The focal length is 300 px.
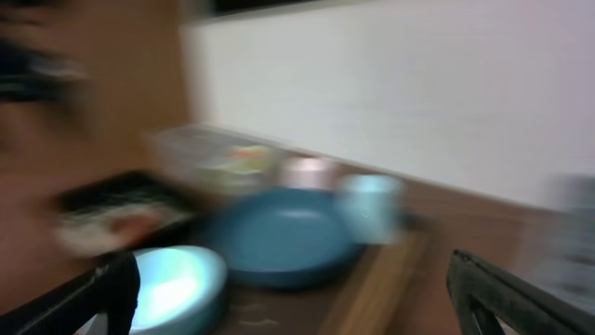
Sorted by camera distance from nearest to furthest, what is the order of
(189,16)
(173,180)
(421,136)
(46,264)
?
(46,264), (421,136), (173,180), (189,16)

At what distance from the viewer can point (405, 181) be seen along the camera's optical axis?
2.113 feet

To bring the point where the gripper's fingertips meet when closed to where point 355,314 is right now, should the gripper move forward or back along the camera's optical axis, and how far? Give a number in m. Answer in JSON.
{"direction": "forward", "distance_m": 0.229}

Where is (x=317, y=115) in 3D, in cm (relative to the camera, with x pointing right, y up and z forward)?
(5.8, 12.8, 76.8)

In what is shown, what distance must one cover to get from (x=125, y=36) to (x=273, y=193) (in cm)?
74.0

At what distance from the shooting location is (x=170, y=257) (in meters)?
0.363

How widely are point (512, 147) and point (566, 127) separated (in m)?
0.075

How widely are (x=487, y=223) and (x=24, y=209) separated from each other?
831 mm

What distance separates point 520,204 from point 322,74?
1.576 ft

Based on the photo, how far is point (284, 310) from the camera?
0.338 meters

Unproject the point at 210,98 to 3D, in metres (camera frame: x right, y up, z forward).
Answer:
(-0.291, 0.235, 1.042)

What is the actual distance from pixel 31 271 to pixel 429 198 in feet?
2.105

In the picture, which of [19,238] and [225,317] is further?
[19,238]

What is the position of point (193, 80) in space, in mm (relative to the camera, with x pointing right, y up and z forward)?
(-361, 306, 1075)

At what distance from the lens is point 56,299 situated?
0.213 ft

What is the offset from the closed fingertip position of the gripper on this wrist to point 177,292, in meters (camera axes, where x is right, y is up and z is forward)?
(-0.137, -0.112, 0.255)

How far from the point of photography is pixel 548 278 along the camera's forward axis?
1.169ft

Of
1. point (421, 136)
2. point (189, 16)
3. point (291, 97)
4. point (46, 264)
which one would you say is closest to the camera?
point (46, 264)

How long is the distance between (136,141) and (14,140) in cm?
29.2

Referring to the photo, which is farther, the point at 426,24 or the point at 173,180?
the point at 173,180

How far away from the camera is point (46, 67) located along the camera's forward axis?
0.339 meters

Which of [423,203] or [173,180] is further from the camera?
[173,180]

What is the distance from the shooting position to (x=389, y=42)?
598mm

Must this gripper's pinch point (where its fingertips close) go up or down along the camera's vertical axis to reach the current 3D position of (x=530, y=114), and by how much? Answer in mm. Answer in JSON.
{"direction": "up", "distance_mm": 118}

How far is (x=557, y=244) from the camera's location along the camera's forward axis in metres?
0.405

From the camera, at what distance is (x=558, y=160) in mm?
481

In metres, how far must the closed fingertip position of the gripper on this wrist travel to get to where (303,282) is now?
0.267
